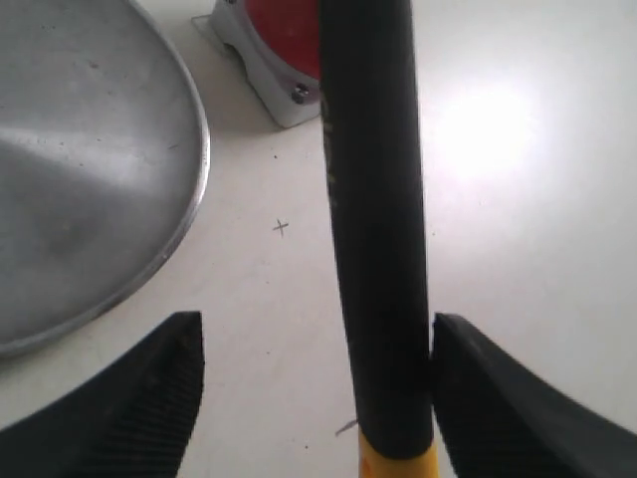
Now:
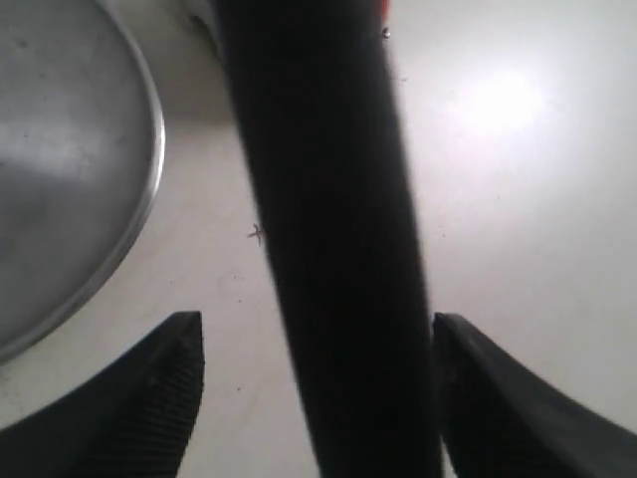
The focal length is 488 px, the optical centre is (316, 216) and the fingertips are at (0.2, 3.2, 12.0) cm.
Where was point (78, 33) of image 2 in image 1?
[138, 57]
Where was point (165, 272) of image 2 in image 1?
[209, 257]
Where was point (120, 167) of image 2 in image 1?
[176, 168]
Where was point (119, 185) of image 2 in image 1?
[175, 183]
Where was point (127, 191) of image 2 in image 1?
[182, 188]
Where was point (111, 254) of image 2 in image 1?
[168, 242]
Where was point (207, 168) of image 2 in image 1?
[242, 171]
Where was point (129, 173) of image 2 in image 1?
[183, 173]
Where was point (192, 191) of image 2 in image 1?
[230, 190]
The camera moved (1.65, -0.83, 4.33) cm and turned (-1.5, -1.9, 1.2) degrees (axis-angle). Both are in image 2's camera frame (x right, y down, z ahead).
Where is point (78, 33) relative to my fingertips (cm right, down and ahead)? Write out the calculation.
In image 1: (138, 57)
Lens distortion: small
Corrected for the turn = (138, 57) rotated by (1.5, 1.9, -1.2) degrees = (151, 48)
Disparity in x = 151 - 78 = 73 px
Pixels from centre = 151 - 316 = -165 px
Depth = (focal length * move right - pixels from centre * move ahead) / disparity = (488 * 1.65 - (-165) * 4.33) / 73 = (805.2 - (-714.45)) / 73 = 1519.65 / 73 = 20.8 cm
Right of the camera ≈ -10.0 cm
Down from the camera ≈ -7.7 cm
Offset = (right, down, depth) - fingertips = (-10.0, -7.7, 20.8) - (0.2, 3.2, 12.0) = (-10.2, -10.9, 8.8) cm
Would the fingertips close on that exact spot? no
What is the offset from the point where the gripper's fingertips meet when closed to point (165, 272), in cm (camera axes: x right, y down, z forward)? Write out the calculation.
In image 1: (209, 257)
Lens distortion: small
Corrected for the turn = (209, 257) rotated by (1.5, 1.9, -1.2) degrees = (227, 246)
Disparity in x = 227 - 165 = 62 px
Pixels from centre = 227 - 316 = -89 px
Depth = (focal length * move right - pixels from centre * move ahead) / disparity = (488 * 1.65 - (-89) * 4.33) / 62 = (805.2 - (-385.37)) / 62 = 1190.57 / 62 = 19.2 cm
Right of the camera = (x - centre x) * depth / focal length = (165 - 316) * 19.2 / 488 = -5.9 cm
Down from the camera = (y - centre y) * depth / focal length = (272 - 216) * 19.2 / 488 = 2.2 cm
Offset = (right, down, depth) - fingertips = (-5.9, 2.2, 19.2) - (0.2, 3.2, 12.0) = (-6.1, -1.0, 7.2) cm
Would the fingertips close on that exact spot? no
